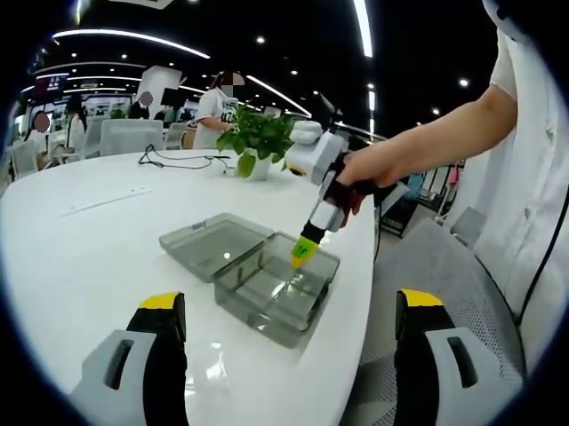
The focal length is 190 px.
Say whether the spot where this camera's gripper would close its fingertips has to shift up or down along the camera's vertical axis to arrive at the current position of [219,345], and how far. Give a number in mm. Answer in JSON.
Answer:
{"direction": "down", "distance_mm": 81}

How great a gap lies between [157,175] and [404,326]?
2.347ft

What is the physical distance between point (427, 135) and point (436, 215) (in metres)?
2.780

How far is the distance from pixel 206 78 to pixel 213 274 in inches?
235.16

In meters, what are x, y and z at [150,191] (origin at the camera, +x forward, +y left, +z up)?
(0.412, 0.380, 0.058)

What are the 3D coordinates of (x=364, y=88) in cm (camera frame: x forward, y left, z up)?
(339.3, -176.3, 288.5)

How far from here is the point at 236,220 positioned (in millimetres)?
354

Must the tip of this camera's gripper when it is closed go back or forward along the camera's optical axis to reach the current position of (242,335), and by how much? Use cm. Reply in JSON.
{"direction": "forward", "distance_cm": 5.5}

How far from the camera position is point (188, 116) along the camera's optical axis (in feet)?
13.992

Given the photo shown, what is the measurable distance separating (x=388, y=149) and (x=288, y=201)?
1.445 feet

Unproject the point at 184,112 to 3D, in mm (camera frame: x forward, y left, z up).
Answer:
(4106, 2923, 2808)

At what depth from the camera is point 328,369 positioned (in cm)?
14.9

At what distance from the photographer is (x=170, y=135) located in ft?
7.202

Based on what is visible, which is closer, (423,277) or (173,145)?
(423,277)

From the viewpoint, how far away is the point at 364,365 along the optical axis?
159 millimetres

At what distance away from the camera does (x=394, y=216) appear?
9.065 ft

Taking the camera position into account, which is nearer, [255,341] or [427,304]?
[427,304]

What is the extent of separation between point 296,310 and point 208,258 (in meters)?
0.138

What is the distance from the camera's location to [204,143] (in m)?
1.372

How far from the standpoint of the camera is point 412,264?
0.274 m

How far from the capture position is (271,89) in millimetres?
4358

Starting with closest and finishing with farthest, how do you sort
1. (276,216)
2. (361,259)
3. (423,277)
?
(423,277) < (361,259) < (276,216)

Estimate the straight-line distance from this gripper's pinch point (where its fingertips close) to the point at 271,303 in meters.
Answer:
0.131

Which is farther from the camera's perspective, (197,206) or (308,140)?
(197,206)

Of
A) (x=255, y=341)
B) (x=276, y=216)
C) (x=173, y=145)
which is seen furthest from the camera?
(x=173, y=145)

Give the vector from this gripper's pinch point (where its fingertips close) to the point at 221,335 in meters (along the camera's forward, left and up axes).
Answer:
(0.047, 0.076, -0.075)

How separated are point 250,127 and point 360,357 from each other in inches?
29.40
